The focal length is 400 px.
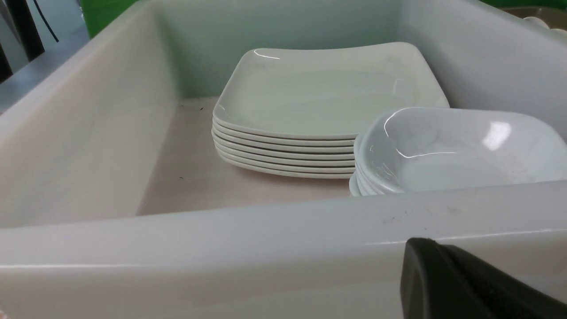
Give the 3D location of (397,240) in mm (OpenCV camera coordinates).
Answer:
(40, 27, 143)

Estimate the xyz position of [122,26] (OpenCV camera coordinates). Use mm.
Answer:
(-170, -144, 419)

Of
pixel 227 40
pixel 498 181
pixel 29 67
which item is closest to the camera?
pixel 498 181

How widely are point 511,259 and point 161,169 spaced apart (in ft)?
1.228

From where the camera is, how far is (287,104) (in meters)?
0.469

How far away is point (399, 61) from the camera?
509mm

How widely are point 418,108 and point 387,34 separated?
0.326 metres

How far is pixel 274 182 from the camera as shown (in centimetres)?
41.4

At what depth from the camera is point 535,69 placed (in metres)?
0.316

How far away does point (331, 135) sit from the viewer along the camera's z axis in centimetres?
36.1

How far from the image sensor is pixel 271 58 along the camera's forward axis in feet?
1.772

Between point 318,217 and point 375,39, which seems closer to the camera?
point 318,217

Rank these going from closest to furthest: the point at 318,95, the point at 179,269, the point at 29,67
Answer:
the point at 179,269
the point at 318,95
the point at 29,67

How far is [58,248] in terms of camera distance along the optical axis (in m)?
0.155

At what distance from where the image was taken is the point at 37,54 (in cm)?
87.7

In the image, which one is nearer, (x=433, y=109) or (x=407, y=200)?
(x=407, y=200)

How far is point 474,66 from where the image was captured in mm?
401

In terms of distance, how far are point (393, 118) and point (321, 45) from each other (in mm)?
332

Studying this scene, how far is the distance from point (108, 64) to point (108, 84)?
0.020 m

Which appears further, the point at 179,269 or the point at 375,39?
the point at 375,39

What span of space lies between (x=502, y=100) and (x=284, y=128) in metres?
0.207

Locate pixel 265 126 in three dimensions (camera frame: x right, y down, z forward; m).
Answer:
(-0.021, -0.041, 0.430)

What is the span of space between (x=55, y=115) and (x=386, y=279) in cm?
24.5
